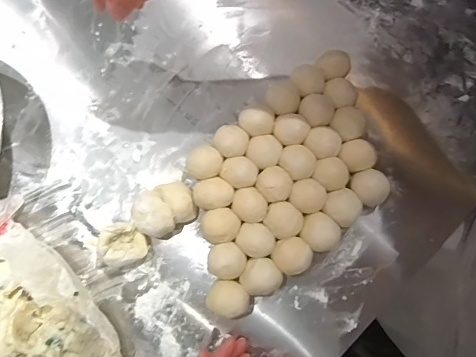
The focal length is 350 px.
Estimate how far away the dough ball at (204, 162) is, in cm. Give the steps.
Edge pixels: (186, 161), (223, 161)
Real size ≈ 4.5 cm
Size in the image = 223 − 186 = 37 px
Distance = focal length × real size / size in the image = 350 × 4.5 / 37 = 42.6 cm
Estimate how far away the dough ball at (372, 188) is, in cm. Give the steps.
Edge pixels: (357, 172), (382, 203)
Real size ≈ 4.7 cm
Size in the image = √((382 − 357)² + (203 − 172)²) = 40 px
Distance = focal length × real size / size in the image = 350 × 4.7 / 40 = 41.1 cm
